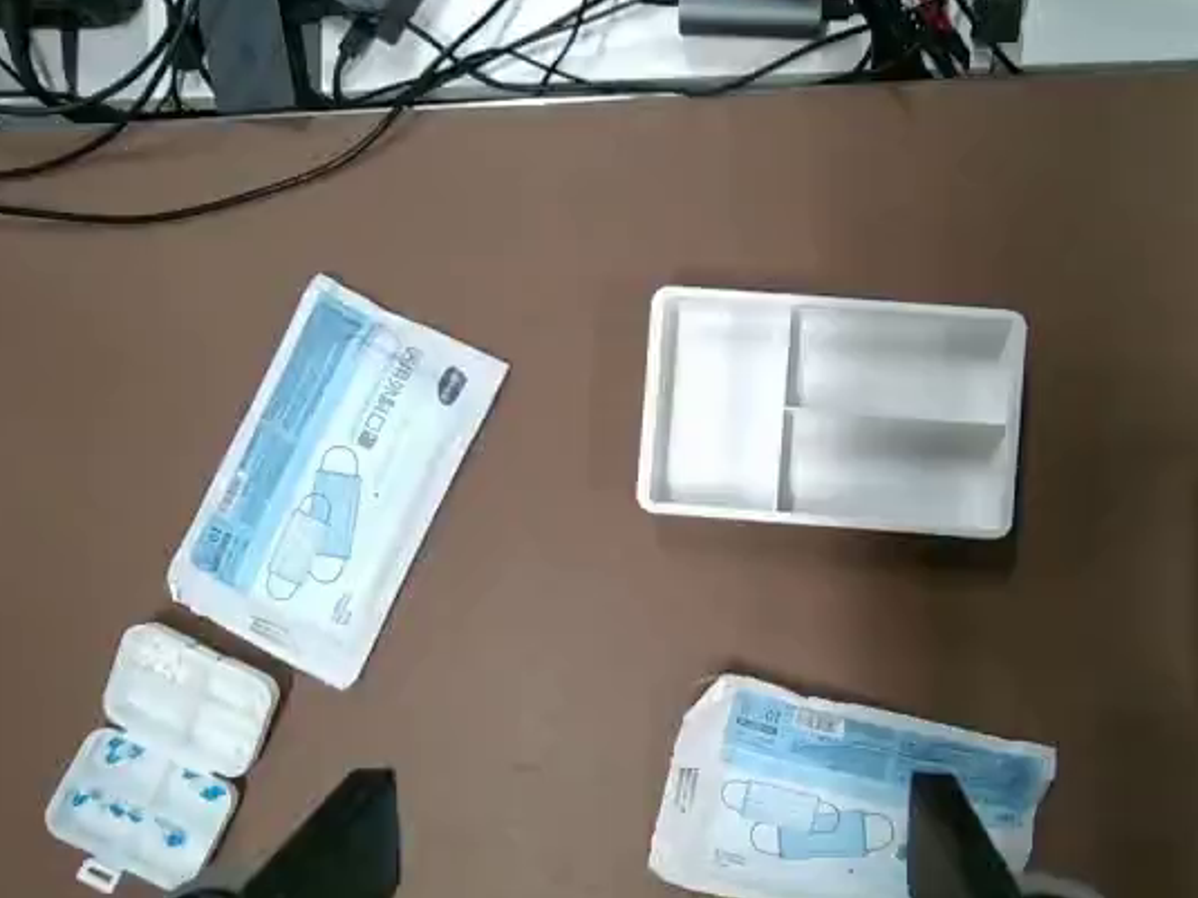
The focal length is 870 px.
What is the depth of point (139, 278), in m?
0.597
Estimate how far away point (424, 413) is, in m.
0.580
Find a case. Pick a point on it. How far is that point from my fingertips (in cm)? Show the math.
Where the fingertips would meet: at (658, 784), depth ≈ 15.6 cm
Case: at (146, 798), depth ≈ 57.8 cm
Ahead = object depth − fingertip depth = 57.8 − 15.6 = 42.2 cm
Right of the fingertips ≈ -36.7 cm
Down from the fingertips ≈ 14.8 cm
Total distance = √(ahead² + right² + down²) = √(42.2² + (-36.7)² + 14.8²) = 57.9 cm
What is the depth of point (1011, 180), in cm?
57.6
